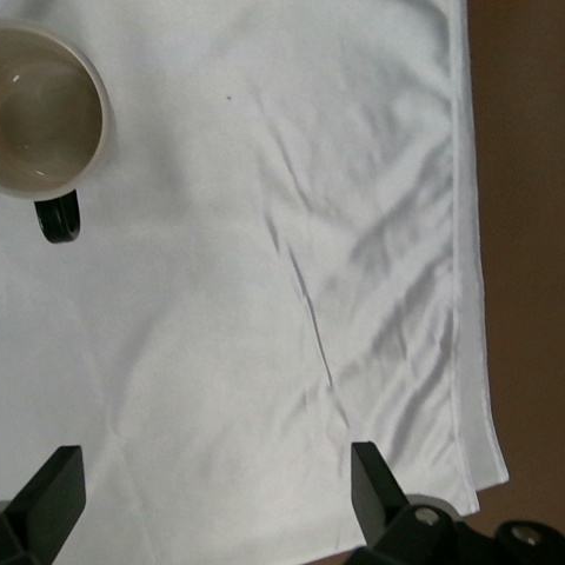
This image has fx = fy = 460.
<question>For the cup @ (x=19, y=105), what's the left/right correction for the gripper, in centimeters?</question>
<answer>left 14.8 cm</answer>
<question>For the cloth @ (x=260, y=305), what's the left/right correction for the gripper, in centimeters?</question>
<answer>right 2.3 cm</answer>
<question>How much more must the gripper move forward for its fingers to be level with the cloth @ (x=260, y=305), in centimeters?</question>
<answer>23.5 cm</answer>
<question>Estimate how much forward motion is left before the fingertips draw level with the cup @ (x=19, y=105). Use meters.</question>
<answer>0.173 m</answer>
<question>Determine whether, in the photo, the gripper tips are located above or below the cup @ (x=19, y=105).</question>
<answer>below</answer>
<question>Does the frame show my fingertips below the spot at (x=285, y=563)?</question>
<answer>no</answer>
